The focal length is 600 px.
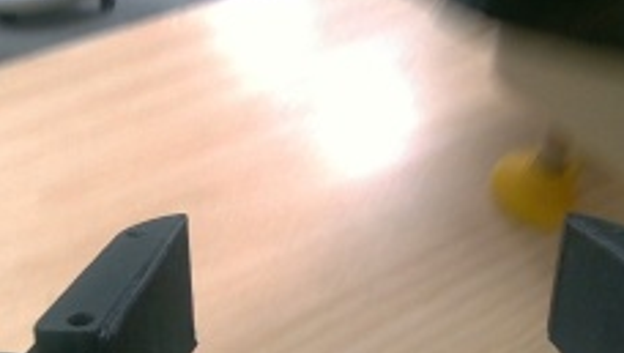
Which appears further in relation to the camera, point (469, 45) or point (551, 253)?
point (469, 45)

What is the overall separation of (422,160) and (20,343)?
22.4 cm

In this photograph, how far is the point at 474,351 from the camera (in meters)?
0.24

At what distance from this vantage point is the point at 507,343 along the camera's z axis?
0.794 ft

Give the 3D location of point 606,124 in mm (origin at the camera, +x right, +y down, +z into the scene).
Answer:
(105, -18, 213)

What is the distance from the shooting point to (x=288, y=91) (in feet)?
1.33

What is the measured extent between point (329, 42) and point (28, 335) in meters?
0.29

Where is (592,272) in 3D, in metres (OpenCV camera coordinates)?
(0.044, 0.015, 0.092)

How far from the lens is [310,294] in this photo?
0.27 m

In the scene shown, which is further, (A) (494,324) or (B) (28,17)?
(B) (28,17)

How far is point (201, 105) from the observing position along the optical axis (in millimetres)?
400

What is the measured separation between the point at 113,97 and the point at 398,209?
0.22 m

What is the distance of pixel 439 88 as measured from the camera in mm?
395

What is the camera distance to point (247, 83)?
0.42 metres

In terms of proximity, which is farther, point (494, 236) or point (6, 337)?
point (494, 236)

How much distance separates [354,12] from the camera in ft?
1.61

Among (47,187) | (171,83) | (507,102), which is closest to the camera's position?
(47,187)

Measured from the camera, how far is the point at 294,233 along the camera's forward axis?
0.30 m

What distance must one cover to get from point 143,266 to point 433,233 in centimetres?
22.7

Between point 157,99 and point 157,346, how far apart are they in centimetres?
34.3

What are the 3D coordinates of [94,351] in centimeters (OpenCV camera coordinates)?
(-2.5, 2.0, 6.8)

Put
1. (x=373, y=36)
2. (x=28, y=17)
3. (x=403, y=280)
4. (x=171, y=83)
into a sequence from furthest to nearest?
(x=28, y=17) → (x=373, y=36) → (x=171, y=83) → (x=403, y=280)

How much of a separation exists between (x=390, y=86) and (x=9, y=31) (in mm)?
1831
